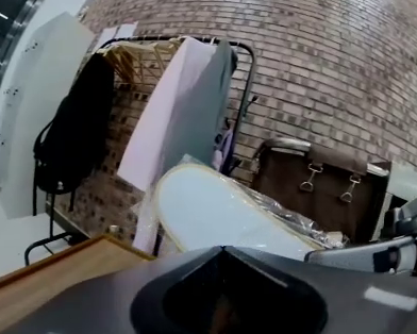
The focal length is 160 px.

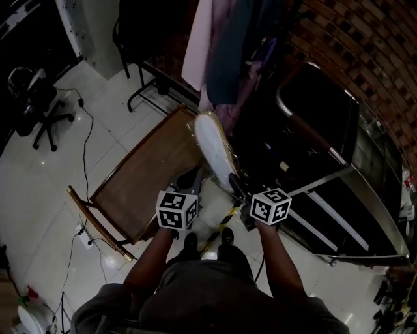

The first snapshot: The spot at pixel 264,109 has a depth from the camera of 32.6 inches.
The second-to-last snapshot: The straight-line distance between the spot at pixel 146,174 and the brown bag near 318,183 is 17.0 inches.
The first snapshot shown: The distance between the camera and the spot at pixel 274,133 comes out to 32.0 inches.
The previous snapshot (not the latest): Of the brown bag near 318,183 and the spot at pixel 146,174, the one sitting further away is the spot at pixel 146,174.
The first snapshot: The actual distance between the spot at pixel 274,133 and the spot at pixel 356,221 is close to 23.9 inches.
